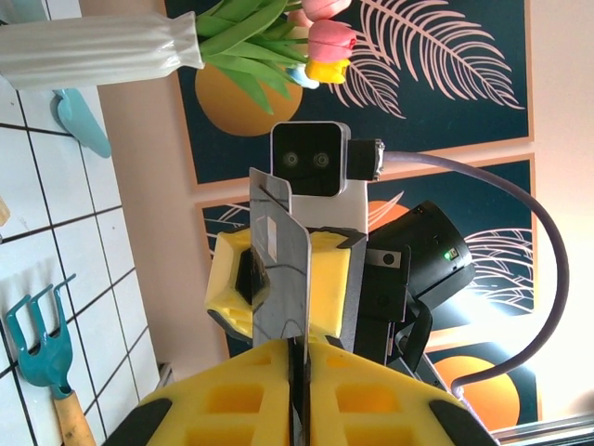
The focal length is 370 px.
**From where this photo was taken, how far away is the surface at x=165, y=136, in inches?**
Looks like 24.2 in.

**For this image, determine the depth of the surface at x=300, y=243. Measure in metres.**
Estimated at 0.079 m.

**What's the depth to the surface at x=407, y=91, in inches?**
Maybe 25.4 in.

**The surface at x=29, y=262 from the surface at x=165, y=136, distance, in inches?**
Around 13.2 in, point to point.

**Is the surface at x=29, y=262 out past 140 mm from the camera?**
yep

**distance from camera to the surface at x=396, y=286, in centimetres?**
I'd estimate 19.7 cm.

